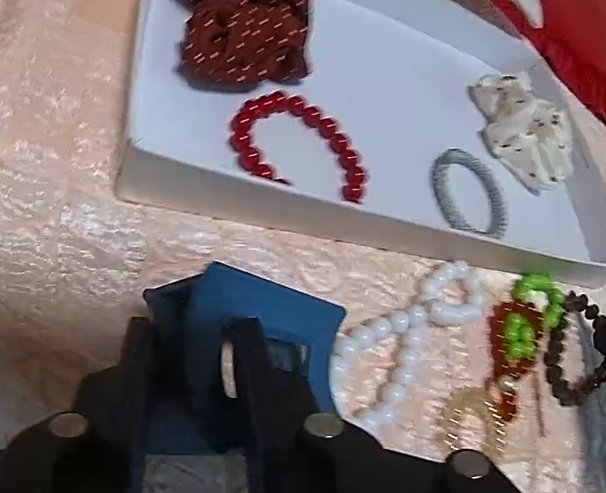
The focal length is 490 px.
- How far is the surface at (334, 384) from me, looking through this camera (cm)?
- 17.7 centimetres
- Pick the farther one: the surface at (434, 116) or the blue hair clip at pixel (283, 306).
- the surface at (434, 116)
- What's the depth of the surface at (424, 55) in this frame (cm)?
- 33.1 centimetres
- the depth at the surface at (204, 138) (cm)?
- 19.8 centimetres
